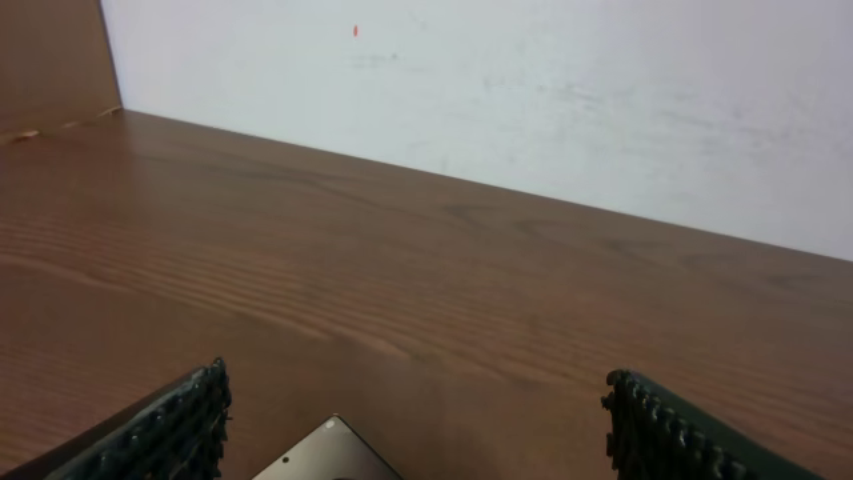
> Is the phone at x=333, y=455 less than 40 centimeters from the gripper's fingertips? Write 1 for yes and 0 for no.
1
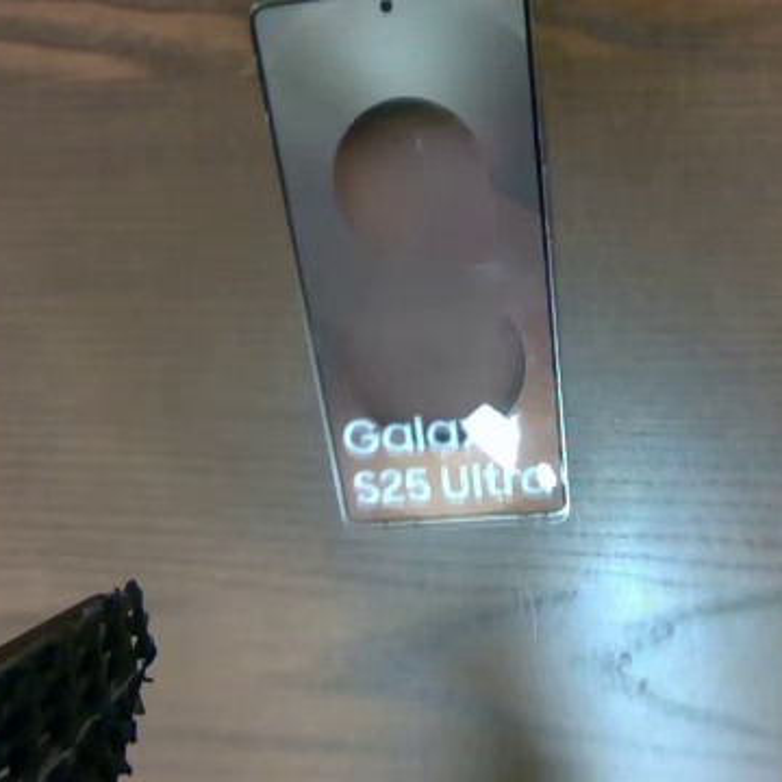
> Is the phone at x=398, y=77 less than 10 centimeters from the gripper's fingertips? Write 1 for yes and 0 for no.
0
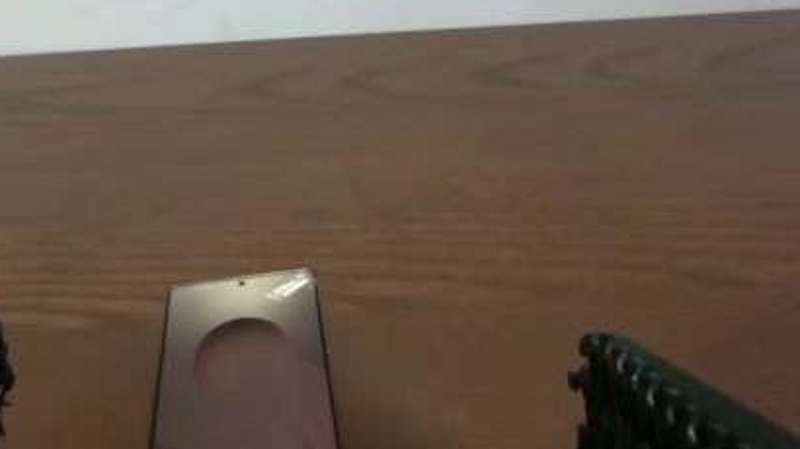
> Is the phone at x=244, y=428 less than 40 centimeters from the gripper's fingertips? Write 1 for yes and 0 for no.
1
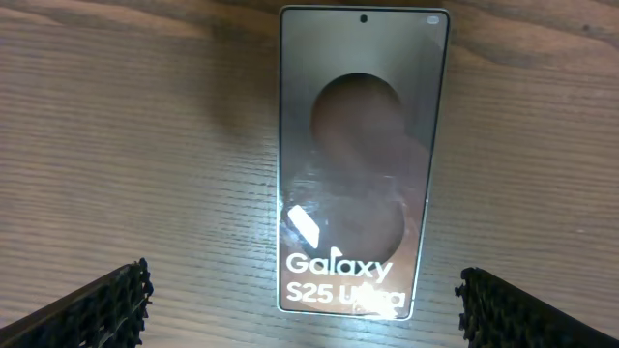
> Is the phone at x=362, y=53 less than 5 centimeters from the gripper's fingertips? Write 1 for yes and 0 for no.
0
